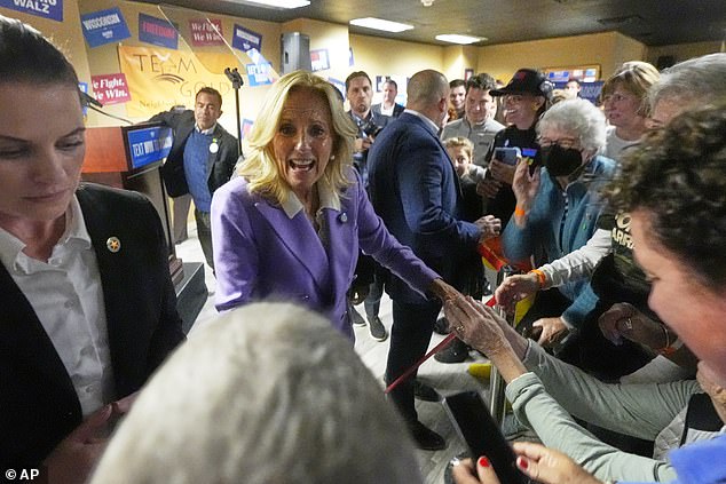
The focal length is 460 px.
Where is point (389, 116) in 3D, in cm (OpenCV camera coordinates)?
(34, -159, 578)

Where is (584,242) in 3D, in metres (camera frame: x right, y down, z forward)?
(0.91, 0.00, 1.89)

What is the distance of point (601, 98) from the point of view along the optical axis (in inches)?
108

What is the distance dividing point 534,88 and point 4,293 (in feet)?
9.18

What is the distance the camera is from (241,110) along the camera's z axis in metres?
7.18

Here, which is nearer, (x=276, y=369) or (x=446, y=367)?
(x=276, y=369)

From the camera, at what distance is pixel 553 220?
2039mm

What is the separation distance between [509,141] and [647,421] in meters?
2.12

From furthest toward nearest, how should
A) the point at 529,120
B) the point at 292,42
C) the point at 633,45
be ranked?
the point at 633,45
the point at 292,42
the point at 529,120

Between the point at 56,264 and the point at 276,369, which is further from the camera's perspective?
the point at 56,264

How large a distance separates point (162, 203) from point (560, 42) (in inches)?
382

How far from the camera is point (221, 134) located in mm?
4152

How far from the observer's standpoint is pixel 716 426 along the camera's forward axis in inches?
39.5

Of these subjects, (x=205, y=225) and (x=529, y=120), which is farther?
(x=205, y=225)

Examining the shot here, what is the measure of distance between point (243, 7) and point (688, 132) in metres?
6.67

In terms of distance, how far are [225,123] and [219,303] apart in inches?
250

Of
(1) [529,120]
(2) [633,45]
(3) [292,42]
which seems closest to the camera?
(1) [529,120]

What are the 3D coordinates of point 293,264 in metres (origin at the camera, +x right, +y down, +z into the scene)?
(-0.22, 0.07, 1.42)

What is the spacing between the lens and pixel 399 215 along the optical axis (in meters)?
2.36

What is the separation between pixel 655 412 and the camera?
1221 mm

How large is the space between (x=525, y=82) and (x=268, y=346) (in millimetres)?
2951

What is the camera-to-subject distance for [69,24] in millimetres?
3961

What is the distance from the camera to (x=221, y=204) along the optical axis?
1365mm
